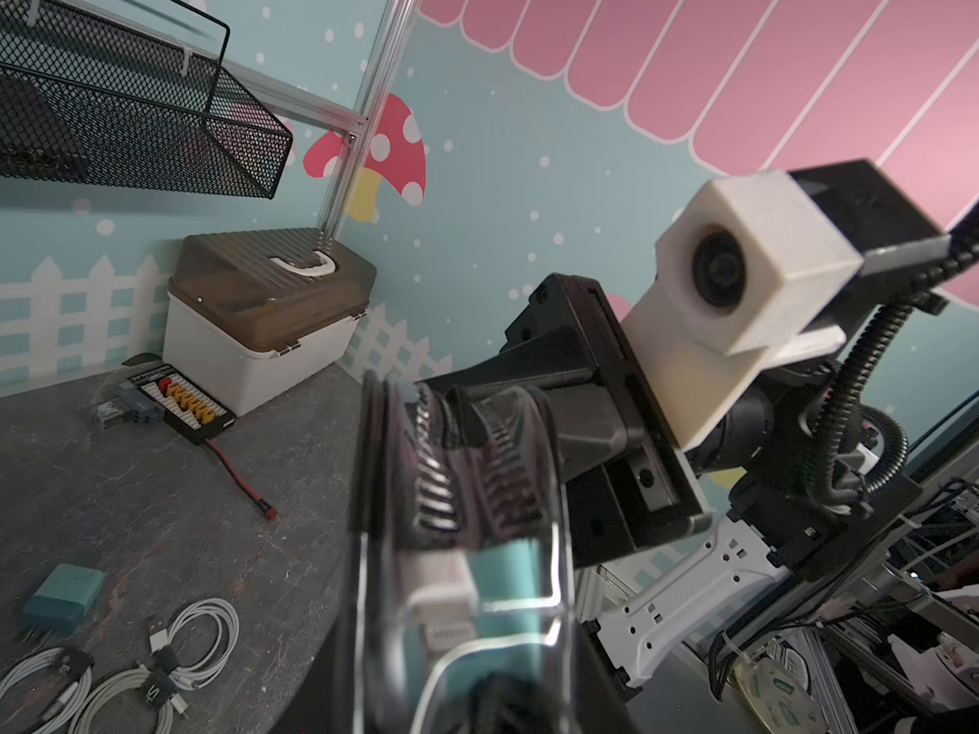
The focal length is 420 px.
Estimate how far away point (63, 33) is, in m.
0.408
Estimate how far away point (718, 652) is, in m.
0.698
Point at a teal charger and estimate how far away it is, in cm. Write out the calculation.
Pixel: (58, 607)
Edges: (41, 584), (84, 616)
Apparent size = sqrt((84 - 41)^2 + (616 - 584)^2) = 54 px
Physical size ≈ 4.7 cm
Distance from the camera = focal length * physical size / apparent size = 420 * 4.7 / 54 = 36.6 cm
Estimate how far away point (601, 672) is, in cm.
6.5
